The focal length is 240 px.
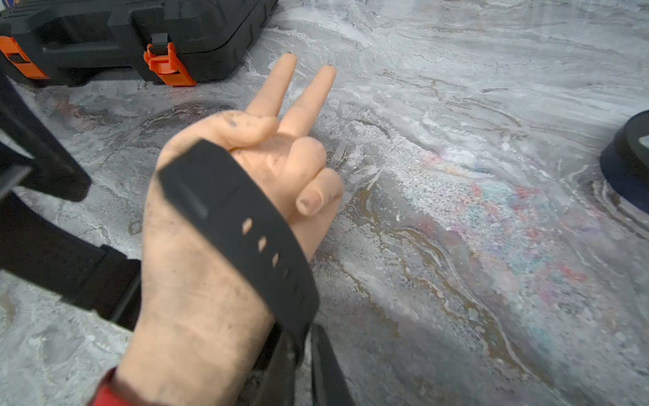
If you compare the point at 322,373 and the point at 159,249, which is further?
the point at 159,249

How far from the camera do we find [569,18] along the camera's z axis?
12.67 inches

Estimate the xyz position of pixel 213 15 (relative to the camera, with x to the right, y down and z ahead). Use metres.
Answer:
(-0.116, -0.183, 0.246)

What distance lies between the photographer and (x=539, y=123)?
0.221 m

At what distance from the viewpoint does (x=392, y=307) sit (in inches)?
5.61

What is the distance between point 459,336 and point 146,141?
0.304 metres

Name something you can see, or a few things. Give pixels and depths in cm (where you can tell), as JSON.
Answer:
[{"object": "holed strap", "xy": [232, 214]}, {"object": "round black tin", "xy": [636, 165]}, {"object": "black tool case", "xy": [130, 25], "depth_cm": 24.7}]

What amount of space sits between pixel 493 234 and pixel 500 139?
3.58 inches

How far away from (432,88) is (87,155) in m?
0.360

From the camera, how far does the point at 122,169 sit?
0.218m

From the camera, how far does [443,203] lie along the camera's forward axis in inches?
7.11

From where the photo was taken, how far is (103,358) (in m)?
0.131

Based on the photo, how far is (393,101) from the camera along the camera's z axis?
0.250m

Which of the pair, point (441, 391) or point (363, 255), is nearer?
point (441, 391)

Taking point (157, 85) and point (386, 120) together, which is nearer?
point (386, 120)

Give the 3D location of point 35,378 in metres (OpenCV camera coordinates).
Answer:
(-0.164, 0.093, 0.126)

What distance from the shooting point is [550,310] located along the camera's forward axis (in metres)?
0.140

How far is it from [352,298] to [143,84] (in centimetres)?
36.1
